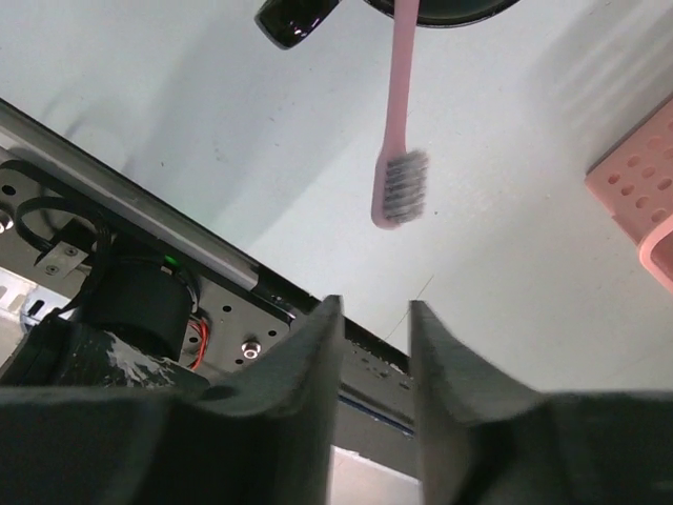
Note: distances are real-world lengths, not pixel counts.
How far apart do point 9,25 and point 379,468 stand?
1.584 ft

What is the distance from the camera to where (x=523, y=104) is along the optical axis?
0.861ft

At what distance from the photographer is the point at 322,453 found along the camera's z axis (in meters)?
0.095

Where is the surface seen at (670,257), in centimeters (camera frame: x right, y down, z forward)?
(27.4, 0.4, 34.5)

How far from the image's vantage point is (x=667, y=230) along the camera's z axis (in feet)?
0.726

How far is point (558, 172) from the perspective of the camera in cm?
29.2

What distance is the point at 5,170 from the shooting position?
0.260 m

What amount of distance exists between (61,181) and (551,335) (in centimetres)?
38.8

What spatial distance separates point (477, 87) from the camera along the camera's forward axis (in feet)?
0.836

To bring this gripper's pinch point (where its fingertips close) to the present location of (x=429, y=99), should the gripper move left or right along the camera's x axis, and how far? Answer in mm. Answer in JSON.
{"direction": "right", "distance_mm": 41}

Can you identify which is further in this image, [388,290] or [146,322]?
[388,290]

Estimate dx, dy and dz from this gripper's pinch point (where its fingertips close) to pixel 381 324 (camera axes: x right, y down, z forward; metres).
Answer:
(0.024, 0.039, 0.216)

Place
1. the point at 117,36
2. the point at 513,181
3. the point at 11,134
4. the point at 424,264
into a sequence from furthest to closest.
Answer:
1. the point at 424,264
2. the point at 513,181
3. the point at 11,134
4. the point at 117,36

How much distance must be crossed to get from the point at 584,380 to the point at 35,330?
1.514 feet

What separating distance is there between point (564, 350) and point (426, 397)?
383 mm

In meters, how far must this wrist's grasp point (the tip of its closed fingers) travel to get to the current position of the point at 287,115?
0.151

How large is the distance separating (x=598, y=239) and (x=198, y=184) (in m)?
0.291

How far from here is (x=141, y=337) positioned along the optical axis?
0.813 ft

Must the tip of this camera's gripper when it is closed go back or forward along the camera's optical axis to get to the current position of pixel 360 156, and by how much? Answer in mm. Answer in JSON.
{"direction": "forward", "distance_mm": 127}

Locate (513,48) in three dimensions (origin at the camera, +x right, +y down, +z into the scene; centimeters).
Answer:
(9.9, -11.4, 24.3)

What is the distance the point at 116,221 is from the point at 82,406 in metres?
0.277

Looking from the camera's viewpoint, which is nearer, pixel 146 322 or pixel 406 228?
pixel 146 322

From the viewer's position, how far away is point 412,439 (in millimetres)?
466

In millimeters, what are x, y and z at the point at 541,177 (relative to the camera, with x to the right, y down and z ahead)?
(138, -51, 293)

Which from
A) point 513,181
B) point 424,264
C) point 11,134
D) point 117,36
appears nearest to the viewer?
point 117,36

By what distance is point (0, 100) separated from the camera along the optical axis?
0.813 ft

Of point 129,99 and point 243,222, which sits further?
point 243,222
